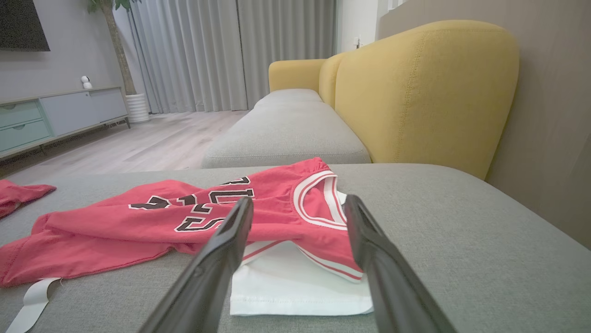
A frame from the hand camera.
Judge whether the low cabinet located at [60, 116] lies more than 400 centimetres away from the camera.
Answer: Nope.
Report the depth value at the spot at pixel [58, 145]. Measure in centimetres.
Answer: About 224.5 centimetres.
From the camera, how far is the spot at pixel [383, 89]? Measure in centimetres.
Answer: About 68.5 centimetres.
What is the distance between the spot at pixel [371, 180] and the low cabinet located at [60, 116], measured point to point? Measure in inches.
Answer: About 109.2 inches.
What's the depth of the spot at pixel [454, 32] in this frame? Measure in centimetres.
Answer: About 51.6 centimetres.
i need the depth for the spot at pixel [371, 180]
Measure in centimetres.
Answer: About 42.2 centimetres.
